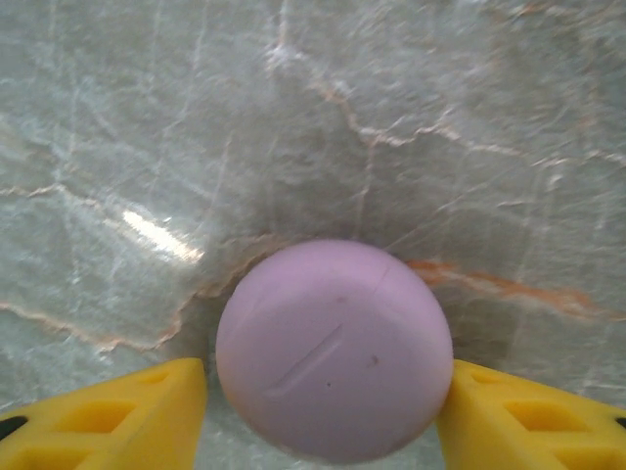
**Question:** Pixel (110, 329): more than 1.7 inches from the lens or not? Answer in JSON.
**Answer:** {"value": true}

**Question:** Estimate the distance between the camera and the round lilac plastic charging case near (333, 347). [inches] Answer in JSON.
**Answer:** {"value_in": 2.8}

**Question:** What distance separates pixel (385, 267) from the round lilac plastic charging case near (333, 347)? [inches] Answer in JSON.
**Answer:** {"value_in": 0.7}

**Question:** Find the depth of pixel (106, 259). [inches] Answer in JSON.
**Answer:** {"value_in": 3.7}

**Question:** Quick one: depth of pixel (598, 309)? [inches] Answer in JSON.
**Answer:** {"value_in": 3.3}

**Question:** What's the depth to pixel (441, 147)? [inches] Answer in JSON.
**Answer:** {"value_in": 3.2}

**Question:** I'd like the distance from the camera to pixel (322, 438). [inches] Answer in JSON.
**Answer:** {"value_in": 3.0}

